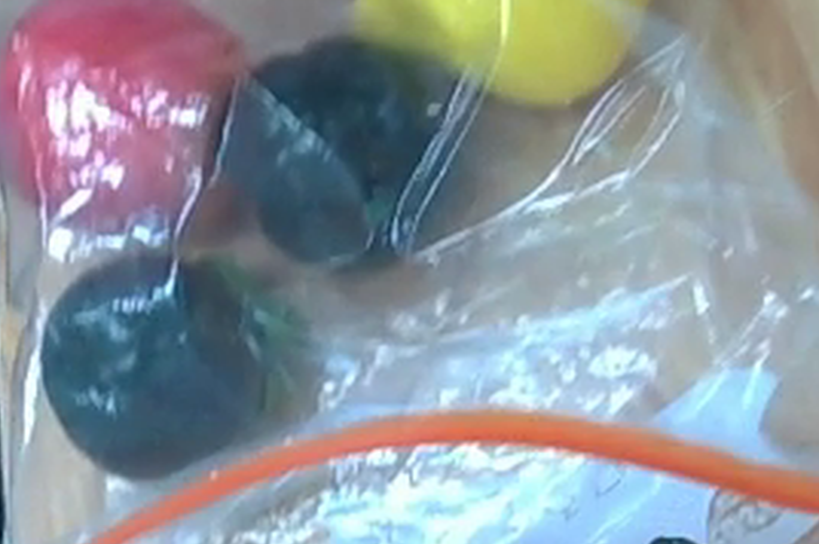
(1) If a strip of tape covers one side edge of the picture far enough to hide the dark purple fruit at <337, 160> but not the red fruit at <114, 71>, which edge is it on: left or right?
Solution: right
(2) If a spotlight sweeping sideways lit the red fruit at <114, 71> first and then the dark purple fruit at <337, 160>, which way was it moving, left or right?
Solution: right
